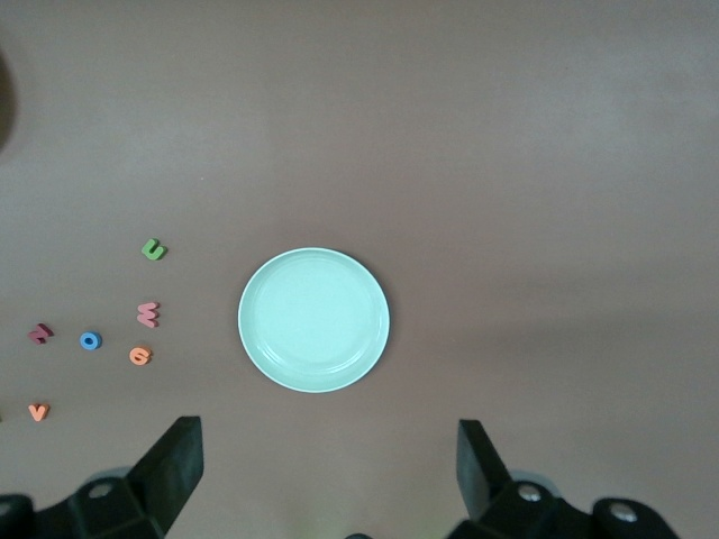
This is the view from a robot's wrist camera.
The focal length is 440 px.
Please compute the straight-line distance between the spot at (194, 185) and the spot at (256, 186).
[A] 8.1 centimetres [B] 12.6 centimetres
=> A
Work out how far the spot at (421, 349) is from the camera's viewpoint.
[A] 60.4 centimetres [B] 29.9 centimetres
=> A
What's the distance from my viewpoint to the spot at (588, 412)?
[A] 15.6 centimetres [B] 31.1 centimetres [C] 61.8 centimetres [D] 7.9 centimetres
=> C
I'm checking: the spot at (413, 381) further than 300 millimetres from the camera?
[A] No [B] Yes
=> B
